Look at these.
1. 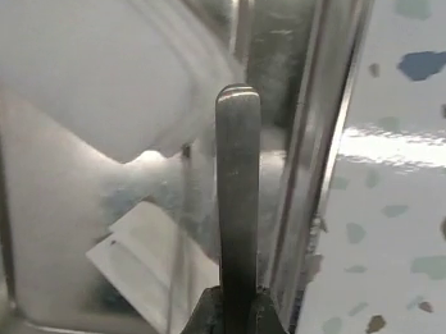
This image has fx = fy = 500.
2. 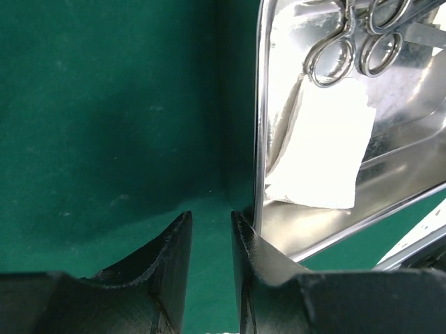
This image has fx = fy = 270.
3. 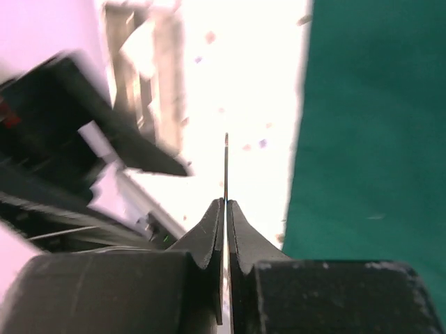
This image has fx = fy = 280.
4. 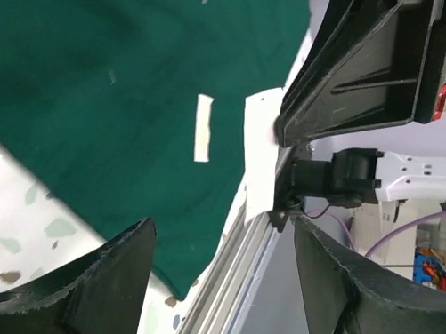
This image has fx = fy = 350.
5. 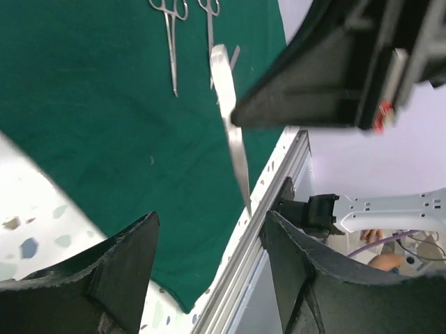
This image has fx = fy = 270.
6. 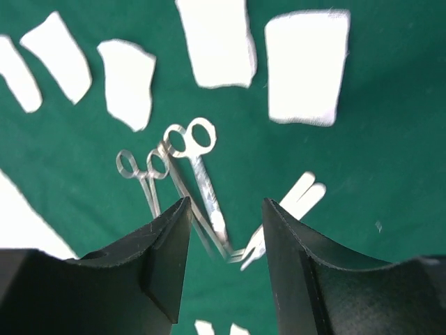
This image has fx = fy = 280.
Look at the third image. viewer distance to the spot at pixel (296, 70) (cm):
25.9
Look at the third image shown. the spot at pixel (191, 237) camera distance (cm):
9.1
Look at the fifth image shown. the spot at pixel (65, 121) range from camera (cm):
22.5
